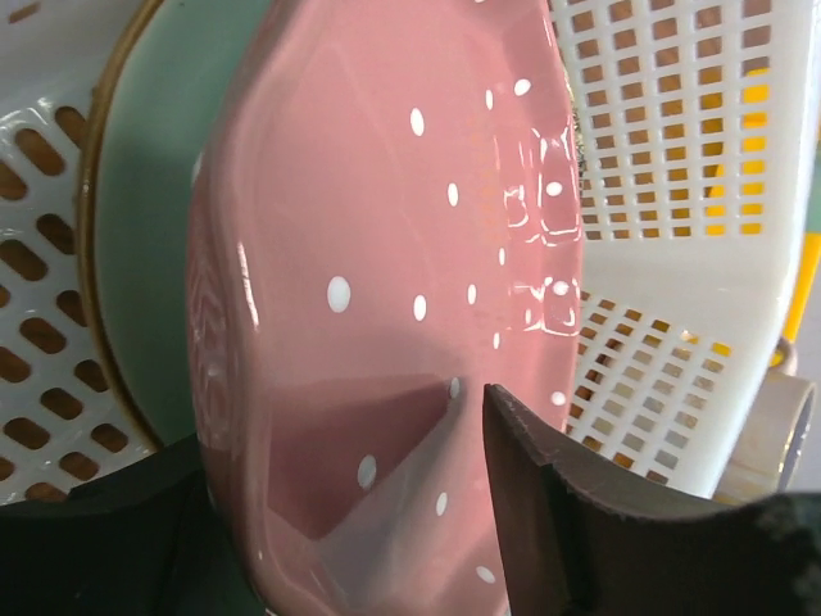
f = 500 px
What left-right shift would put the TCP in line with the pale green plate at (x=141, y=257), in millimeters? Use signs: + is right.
-63
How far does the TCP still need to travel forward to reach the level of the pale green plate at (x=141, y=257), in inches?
0.6
